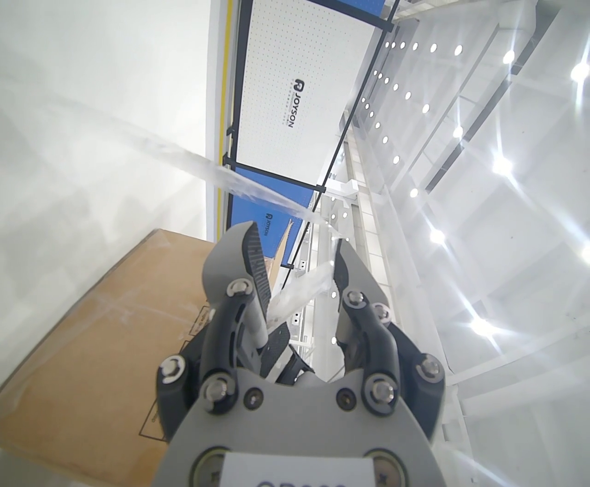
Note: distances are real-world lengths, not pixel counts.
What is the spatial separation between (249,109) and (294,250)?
1872 millimetres

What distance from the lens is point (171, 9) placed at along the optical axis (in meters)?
0.193

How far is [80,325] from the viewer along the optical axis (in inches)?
6.83

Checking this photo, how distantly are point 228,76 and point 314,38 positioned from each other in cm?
78.6

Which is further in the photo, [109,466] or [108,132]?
[108,132]

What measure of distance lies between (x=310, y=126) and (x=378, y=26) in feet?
2.933

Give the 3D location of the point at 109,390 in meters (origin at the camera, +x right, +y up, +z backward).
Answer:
(-0.141, -0.108, -0.151)

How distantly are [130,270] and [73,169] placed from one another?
0.350ft

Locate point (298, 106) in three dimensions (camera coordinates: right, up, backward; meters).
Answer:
(-0.020, 1.264, -2.002)

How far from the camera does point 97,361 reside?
0.161 meters

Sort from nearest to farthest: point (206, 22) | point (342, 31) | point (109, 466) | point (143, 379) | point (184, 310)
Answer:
point (109, 466), point (143, 379), point (184, 310), point (206, 22), point (342, 31)

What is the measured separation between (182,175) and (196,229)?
0.136m

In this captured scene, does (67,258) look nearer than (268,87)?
Yes

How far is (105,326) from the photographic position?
17.9 cm

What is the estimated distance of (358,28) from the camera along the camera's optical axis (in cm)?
158.9

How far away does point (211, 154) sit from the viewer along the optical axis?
204.2 cm

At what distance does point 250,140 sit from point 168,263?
2.330m

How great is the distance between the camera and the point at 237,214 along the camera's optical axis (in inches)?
114.70

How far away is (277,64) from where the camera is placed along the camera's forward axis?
5.934ft

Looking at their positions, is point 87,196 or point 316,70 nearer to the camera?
point 87,196

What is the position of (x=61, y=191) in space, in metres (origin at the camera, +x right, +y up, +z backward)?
(-0.174, 0.038, -0.149)

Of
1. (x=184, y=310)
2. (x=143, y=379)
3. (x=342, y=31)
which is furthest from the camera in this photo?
(x=342, y=31)

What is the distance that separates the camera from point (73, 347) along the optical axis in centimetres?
16.1
